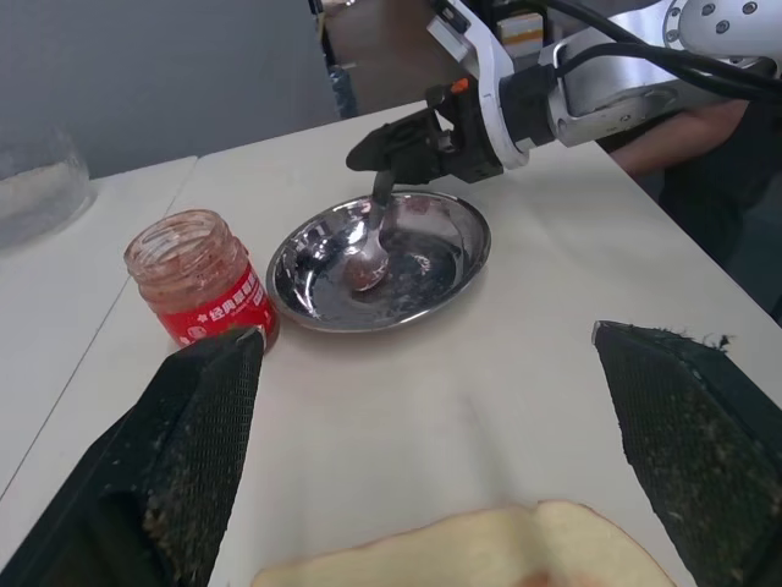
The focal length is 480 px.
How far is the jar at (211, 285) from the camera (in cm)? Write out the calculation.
True size ~ 5.4 cm
Opposite edges: (156, 314), (250, 265)
Apparent size = sqrt((250 - 156)**2 + (314 - 265)**2) = 106 px
Distance = focal length * true size / apparent size = 480 * 5.4 / 106 = 24.5 cm
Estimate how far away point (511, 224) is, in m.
0.33
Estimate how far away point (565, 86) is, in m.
0.27
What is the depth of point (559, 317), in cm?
25.9
